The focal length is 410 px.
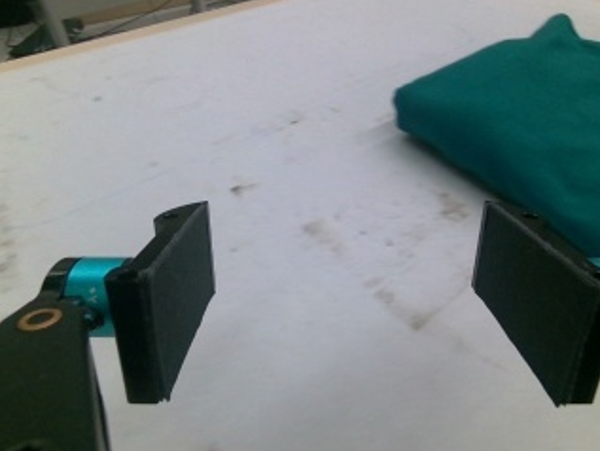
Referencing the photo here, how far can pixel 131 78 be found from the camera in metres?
0.327

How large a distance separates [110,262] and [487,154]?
19.2 cm

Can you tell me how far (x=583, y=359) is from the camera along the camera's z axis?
0.237ft

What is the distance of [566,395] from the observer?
0.246 ft

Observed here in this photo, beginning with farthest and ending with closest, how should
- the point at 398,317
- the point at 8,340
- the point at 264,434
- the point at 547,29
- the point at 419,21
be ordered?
the point at 419,21 > the point at 547,29 > the point at 398,317 > the point at 264,434 > the point at 8,340

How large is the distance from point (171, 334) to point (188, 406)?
7.9 centimetres

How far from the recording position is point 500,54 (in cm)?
26.7

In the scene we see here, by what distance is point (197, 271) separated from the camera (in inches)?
3.82

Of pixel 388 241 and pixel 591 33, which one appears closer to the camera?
pixel 388 241

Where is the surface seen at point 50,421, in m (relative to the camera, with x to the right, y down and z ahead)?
(-0.030, 0.024, 0.050)

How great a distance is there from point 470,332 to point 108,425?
0.139 m

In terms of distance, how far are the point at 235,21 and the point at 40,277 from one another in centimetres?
32.6

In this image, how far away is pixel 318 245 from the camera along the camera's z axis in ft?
0.656

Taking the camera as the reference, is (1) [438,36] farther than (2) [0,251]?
Yes

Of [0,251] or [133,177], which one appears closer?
[0,251]

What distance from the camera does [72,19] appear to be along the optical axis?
158.9 centimetres

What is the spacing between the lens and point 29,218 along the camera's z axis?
8.48 inches

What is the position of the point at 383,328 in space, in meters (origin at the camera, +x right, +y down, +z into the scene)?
(0.034, 0.042, 0.167)

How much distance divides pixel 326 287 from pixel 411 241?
51mm

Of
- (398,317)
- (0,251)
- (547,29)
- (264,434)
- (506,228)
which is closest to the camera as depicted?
(506,228)

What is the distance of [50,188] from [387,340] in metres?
0.200

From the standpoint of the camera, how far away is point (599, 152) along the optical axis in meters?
0.210

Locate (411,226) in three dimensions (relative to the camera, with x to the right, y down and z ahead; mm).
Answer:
(57, 1, 208)
